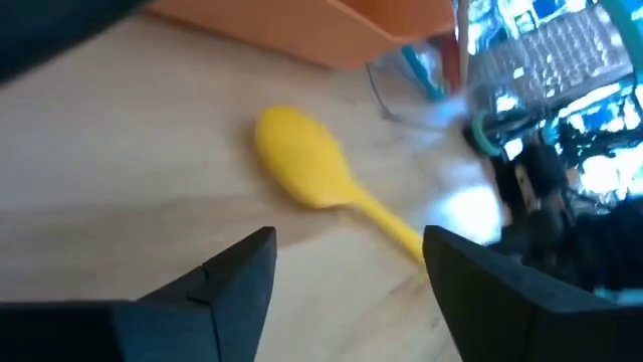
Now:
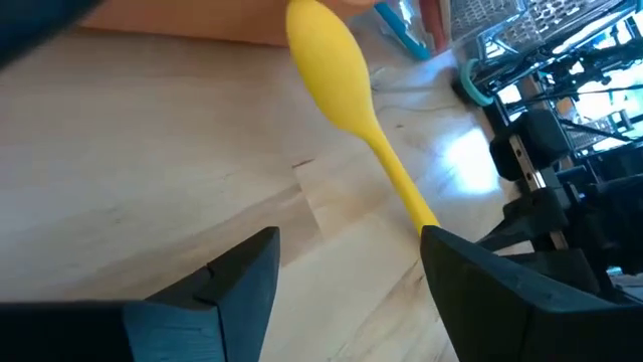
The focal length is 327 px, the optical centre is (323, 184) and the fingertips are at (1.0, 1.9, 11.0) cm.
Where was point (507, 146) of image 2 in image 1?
[512, 173]
